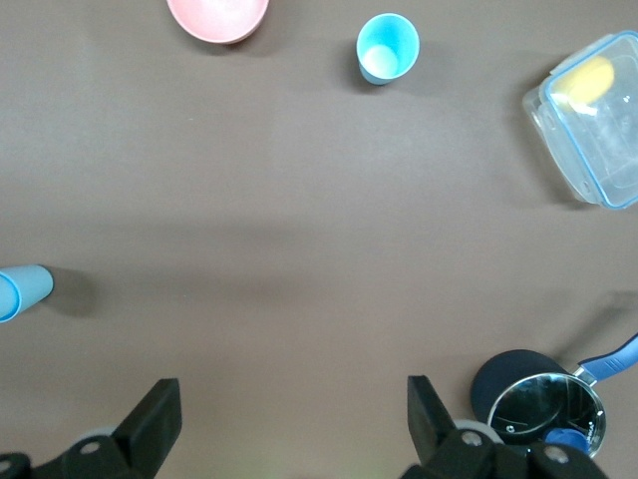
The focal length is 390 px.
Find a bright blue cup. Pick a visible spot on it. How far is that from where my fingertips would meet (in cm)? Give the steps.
Where the fingertips would meet: at (296, 381), depth ≈ 16.4 cm
Bright blue cup: at (389, 39), depth ≈ 54.0 cm
Ahead = object depth - fingertip depth = 54.0 - 16.4 = 37.6 cm
Right of the fingertips ≈ 10.6 cm
Down from the fingertips ≈ -34.3 cm
Straight-line distance = √(ahead² + right² + down²) = √(37.6² + 10.6² + (-34.3)²) = 52.0 cm
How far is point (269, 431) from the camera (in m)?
0.66
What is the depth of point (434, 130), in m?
0.57
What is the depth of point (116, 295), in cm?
62.6
